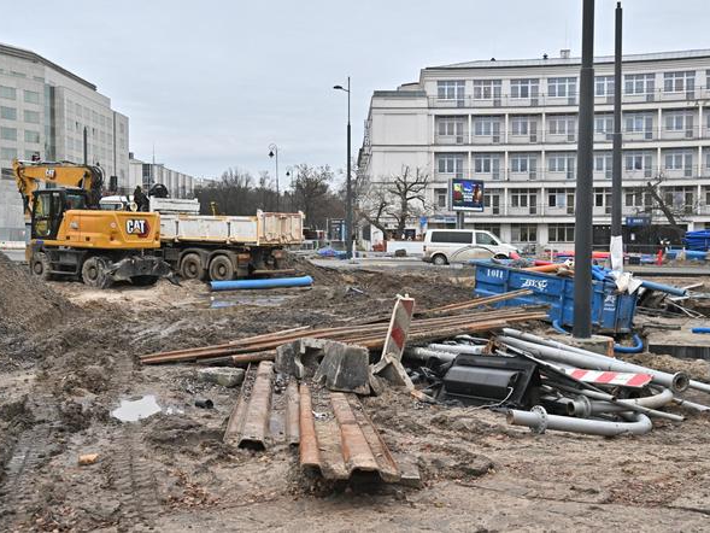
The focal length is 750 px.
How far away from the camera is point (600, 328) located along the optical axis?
45.9 feet

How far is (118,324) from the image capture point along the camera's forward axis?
14022 mm

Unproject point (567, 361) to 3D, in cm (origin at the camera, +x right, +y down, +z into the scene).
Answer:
(267, 119, 936)

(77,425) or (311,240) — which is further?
(311,240)

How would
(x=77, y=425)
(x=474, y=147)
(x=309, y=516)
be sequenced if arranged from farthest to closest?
(x=474, y=147) → (x=77, y=425) → (x=309, y=516)

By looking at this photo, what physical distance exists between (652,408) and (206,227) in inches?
760

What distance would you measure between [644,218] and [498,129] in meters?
16.3

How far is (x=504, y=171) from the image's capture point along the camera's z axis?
72.6m

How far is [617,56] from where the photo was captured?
1630 cm

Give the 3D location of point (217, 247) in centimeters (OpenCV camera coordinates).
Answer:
(-456, -62, 2496)

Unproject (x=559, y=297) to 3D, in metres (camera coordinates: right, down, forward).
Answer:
(4.00, 0.60, 14.55)

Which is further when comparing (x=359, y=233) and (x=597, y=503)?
(x=359, y=233)

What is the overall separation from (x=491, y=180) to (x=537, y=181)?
4.37m

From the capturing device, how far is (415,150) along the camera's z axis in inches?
2875

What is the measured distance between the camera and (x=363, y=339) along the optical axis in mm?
10046

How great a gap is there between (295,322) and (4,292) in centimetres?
529

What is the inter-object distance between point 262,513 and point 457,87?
71664mm

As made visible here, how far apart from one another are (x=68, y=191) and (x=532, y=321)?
50.7 feet

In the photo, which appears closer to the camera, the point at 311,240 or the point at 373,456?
the point at 373,456

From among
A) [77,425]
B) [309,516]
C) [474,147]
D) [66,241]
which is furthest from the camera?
[474,147]

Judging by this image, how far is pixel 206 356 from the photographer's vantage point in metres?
9.99

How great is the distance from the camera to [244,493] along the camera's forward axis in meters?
5.10

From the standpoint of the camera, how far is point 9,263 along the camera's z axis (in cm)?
1513
